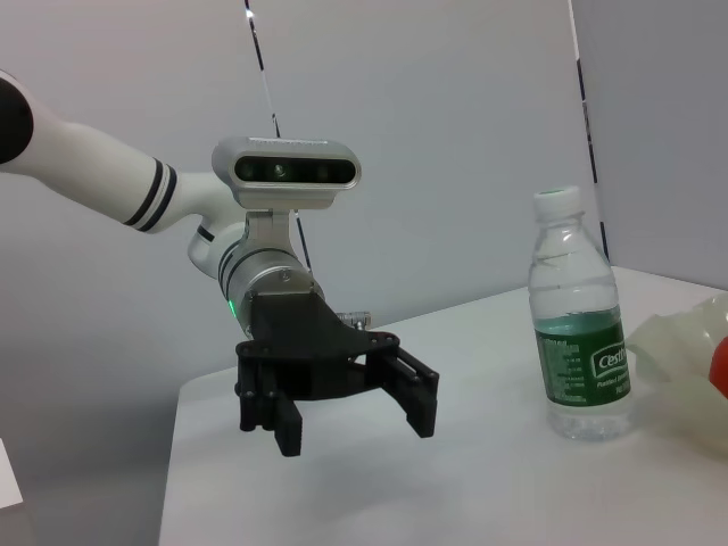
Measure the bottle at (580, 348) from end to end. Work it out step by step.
Real size ≈ 17.6 cm
Edges: (556, 190), (595, 440)
Apparent size = √((595 − 556)² + (440 − 190)²) = 253 px
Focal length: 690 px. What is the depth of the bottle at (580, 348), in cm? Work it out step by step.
Distance = focal length × real size ÷ apparent size = 690 × 17.6 ÷ 253 = 48.0 cm
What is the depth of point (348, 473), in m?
0.522
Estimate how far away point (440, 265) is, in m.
0.931
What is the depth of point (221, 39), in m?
0.826
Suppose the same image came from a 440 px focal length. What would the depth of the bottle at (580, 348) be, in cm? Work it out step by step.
Distance = focal length × real size ÷ apparent size = 440 × 17.6 ÷ 253 = 30.6 cm
